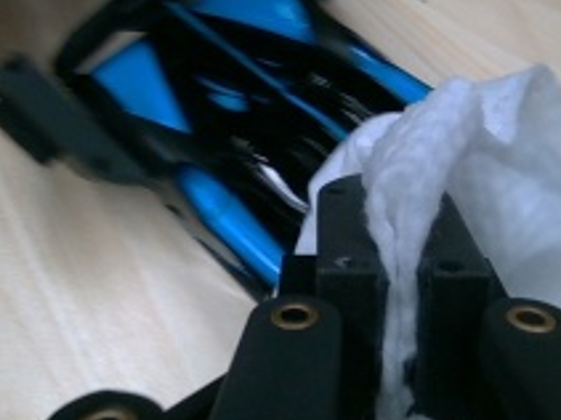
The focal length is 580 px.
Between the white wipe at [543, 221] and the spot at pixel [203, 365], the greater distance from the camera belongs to the spot at pixel [203, 365].
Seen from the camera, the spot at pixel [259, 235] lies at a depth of 113 mm.
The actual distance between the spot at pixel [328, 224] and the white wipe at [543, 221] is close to 41 mm.
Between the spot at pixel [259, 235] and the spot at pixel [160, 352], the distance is 45 mm.
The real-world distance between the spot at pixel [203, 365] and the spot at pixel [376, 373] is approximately 66 mm.
